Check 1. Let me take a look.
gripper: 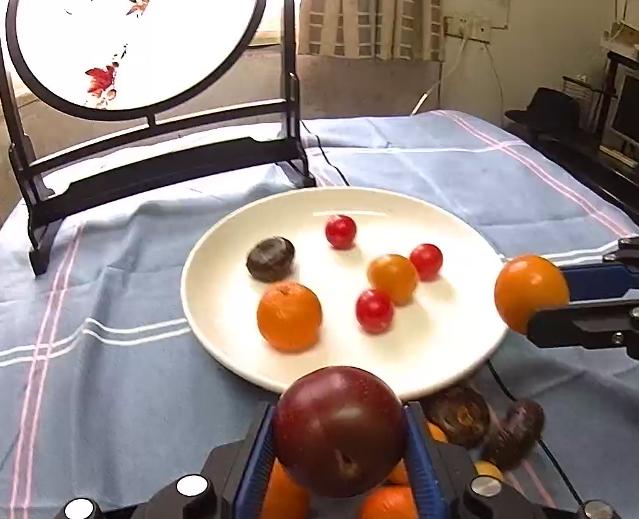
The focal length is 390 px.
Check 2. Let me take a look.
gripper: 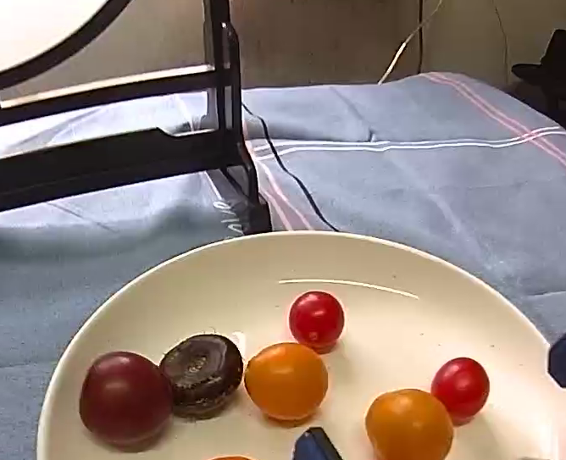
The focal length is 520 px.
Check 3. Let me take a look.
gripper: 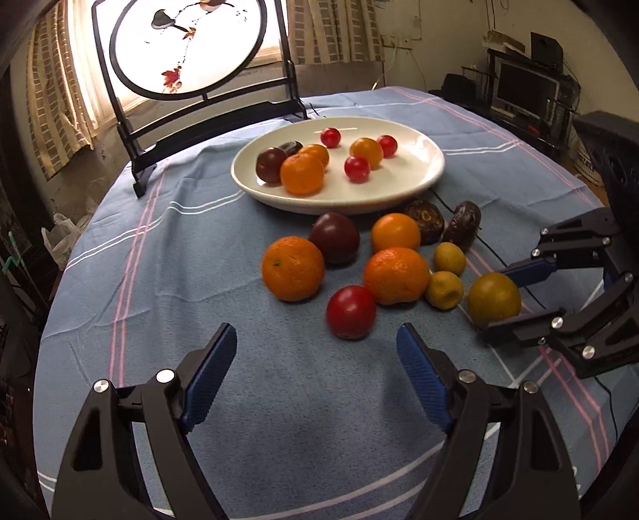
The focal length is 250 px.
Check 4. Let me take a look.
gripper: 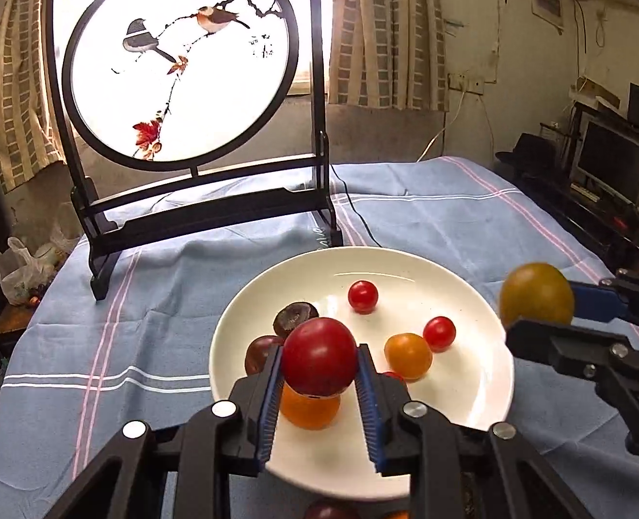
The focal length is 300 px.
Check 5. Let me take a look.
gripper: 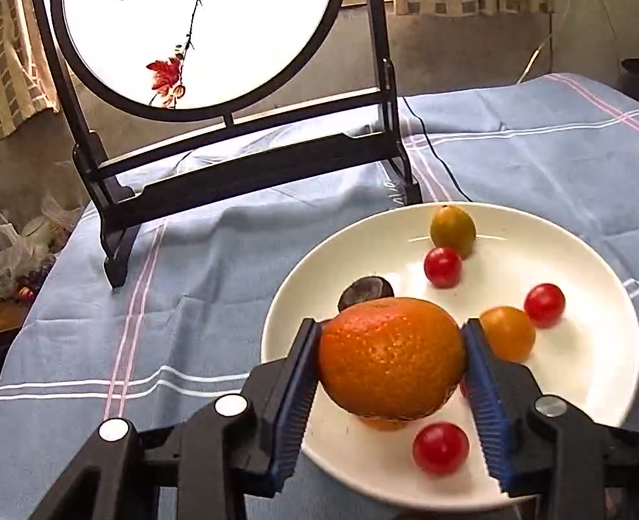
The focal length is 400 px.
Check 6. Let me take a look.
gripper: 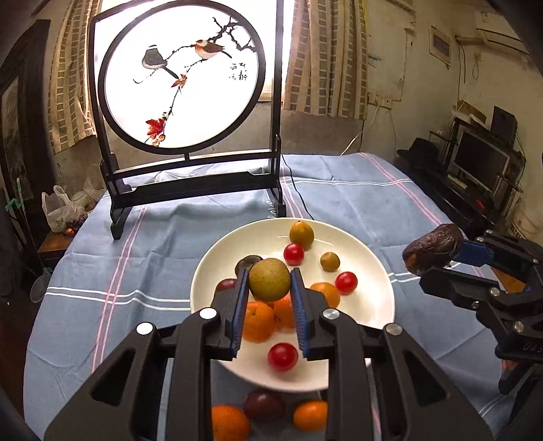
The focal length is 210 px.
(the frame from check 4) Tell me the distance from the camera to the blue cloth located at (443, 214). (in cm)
Approximately 47.3cm.
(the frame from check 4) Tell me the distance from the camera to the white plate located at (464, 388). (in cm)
The camera is 21.5cm from the white plate located at (464, 388).
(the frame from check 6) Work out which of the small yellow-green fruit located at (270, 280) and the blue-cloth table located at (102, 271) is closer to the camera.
Closer: the small yellow-green fruit
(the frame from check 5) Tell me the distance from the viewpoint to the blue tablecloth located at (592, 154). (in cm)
41.2cm.
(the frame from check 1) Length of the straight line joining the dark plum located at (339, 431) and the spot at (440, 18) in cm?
It comes to 115.9cm.
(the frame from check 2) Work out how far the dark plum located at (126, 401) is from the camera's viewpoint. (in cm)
Somewhere near 20.3cm.
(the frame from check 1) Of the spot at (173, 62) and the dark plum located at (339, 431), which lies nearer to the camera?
Going with the dark plum located at (339, 431).
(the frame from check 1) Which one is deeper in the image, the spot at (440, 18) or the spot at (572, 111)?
The spot at (572, 111), I'd say.
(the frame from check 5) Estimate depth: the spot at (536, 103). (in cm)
Roughly 54.9cm from the viewpoint.
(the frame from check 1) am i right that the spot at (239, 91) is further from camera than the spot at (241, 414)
Yes.
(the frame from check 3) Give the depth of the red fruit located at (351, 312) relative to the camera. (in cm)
13.7cm from the camera.
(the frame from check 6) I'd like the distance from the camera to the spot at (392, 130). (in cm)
It's about 106.3cm away.
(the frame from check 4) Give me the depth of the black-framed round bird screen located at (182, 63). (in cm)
Somewhere near 27.2cm.
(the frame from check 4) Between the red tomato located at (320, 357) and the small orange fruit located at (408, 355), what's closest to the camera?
The red tomato sits closer.
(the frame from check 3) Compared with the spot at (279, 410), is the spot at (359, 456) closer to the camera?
Yes.
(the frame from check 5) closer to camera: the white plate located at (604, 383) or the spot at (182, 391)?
That's the white plate located at (604, 383).
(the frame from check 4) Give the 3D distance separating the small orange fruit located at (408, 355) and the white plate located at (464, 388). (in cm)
Just about 6.4cm.
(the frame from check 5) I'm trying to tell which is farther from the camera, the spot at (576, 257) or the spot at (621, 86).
The farther one is the spot at (621, 86).
